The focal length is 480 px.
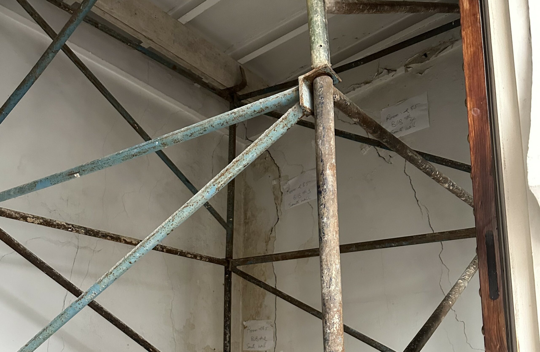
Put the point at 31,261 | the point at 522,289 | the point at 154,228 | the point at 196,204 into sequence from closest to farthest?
the point at 522,289, the point at 196,204, the point at 31,261, the point at 154,228

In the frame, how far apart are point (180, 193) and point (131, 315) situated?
0.82 metres

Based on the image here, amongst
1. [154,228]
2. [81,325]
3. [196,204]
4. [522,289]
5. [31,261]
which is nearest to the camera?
[522,289]

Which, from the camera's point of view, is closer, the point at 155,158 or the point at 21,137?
the point at 21,137

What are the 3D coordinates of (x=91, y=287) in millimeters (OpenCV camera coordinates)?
(-508, 317, 1368)

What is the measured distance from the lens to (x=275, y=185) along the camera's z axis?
11.1 feet

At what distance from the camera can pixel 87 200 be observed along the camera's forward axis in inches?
99.8

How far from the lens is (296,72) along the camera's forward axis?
3.29 metres

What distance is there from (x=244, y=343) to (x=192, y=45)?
195 cm

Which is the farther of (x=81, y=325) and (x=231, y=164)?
(x=81, y=325)

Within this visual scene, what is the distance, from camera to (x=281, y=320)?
3033 mm

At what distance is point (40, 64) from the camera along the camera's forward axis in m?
2.03

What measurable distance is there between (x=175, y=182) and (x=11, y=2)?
1.32 metres

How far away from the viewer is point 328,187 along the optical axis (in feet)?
3.95

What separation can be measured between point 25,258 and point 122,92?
1.15 m

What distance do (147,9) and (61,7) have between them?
17.4 inches

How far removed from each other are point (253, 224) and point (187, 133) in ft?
6.83

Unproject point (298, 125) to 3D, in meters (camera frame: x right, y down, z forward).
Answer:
(0.20, -0.35, 3.29)

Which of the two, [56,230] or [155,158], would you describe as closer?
[56,230]

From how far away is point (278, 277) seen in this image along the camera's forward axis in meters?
3.14

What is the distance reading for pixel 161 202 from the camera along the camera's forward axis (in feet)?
9.64

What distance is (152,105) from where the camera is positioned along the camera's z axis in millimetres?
3020

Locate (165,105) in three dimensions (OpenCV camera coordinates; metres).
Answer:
(-0.67, -0.46, 3.11)
